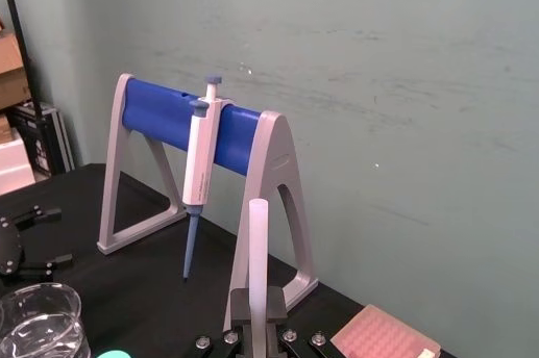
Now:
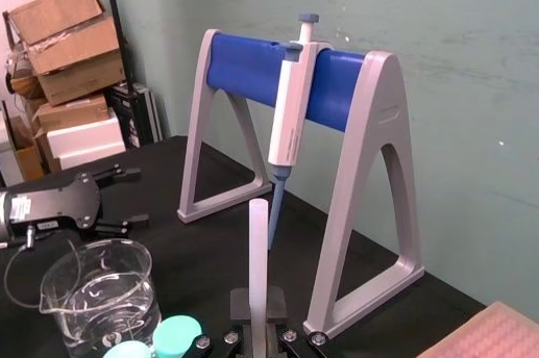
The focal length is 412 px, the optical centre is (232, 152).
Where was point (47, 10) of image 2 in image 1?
out of view
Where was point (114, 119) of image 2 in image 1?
[18, 140]
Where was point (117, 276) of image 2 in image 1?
[46, 317]
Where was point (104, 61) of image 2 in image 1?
[6, 80]
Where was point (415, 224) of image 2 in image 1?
[308, 244]
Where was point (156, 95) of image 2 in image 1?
[65, 114]
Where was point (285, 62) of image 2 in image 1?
[194, 118]
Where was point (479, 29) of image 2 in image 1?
[355, 72]
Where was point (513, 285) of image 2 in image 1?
[392, 282]
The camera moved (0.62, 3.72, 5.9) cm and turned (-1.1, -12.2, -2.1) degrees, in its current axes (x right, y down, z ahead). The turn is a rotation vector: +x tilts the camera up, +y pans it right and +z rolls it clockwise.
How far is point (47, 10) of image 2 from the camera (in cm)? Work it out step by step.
Same point in image 1: out of view, so can't triangulate
Depth by eye ~ 168.5 cm
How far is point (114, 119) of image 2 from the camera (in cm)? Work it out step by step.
Same point in image 1: (18, 140)
Lens distortion: small
Without the rotation = (18, 140) rotated by (1.1, 12.2, 2.1) degrees = (120, 128)
Shift in y = 128 - 119 = 9 px, too small to triangulate
Depth by eye ~ 180.4 cm
